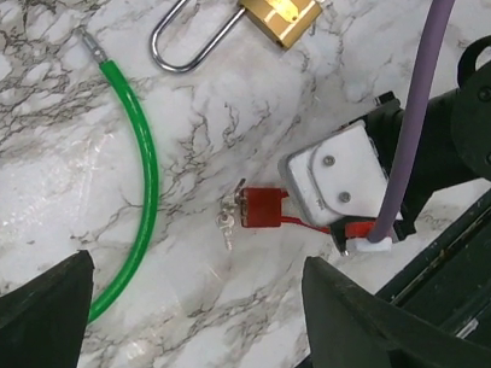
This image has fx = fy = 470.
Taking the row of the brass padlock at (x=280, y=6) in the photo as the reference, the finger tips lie below it.
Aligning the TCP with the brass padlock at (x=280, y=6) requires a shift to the right.
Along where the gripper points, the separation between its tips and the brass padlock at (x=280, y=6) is 0.288 m.
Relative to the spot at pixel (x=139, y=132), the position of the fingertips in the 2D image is lower.
